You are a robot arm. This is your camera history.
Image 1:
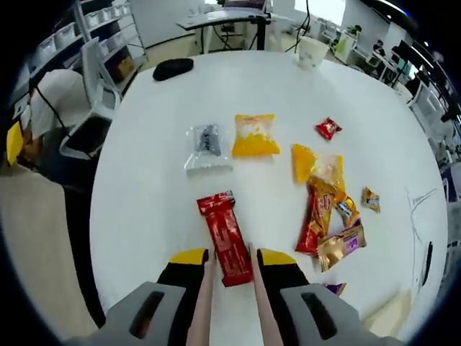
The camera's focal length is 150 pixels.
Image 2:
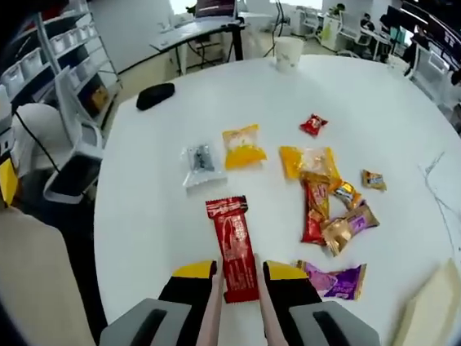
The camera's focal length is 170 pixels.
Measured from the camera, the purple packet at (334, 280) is 11.6 cm away.
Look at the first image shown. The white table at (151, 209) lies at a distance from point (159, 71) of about 30.0 cm.
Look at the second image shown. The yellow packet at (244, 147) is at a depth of 21.1 cm.
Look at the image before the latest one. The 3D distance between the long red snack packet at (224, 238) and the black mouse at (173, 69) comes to 34.4 cm.
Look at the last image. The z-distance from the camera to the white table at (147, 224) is 19.7 cm.
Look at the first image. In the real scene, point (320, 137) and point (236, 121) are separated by 12.3 cm, point to point.
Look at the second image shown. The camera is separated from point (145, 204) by 21.4 cm.
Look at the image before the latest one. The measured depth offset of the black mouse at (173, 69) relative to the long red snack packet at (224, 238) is 12.0 cm.
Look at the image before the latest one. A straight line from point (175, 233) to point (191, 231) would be 1.8 cm long.
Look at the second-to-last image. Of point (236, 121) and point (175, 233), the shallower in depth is point (175, 233).
